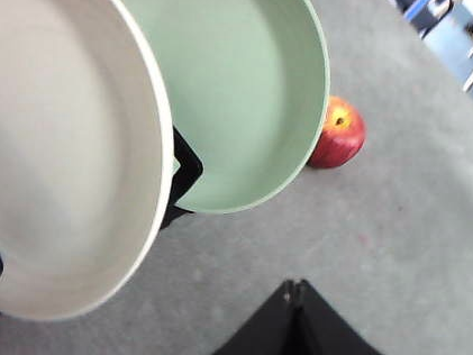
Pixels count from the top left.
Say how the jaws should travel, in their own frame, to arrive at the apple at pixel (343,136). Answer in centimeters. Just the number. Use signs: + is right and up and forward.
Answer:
4.9, -5.7, 40.6
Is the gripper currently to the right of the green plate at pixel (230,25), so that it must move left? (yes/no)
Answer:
yes
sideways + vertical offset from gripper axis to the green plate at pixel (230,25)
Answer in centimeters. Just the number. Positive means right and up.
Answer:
-4.9, 5.5
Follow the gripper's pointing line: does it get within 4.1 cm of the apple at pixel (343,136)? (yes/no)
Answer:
no
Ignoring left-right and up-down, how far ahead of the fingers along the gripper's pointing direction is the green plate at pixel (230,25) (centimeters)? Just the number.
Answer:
29.8
